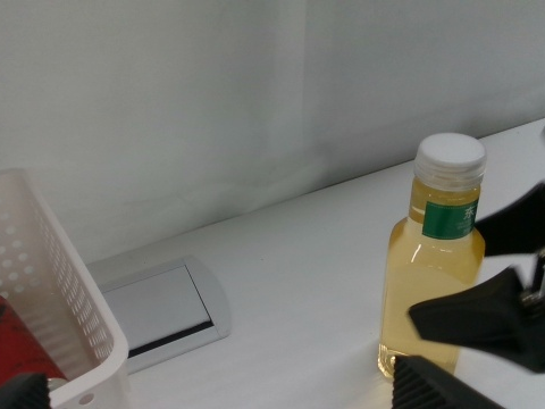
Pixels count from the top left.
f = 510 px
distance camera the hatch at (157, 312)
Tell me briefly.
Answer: The hatch at (157, 312) sits 49.2 centimetres from the camera.
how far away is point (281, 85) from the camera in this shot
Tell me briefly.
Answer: From the lens, point (281, 85) is about 52.6 centimetres away.
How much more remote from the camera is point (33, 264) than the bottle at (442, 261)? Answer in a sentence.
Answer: The distance from the camera to point (33, 264) exceeds that to the bottle at (442, 261) by 14.9 centimetres.
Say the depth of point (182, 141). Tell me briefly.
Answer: The distance from the camera to point (182, 141) is 51.5 centimetres.
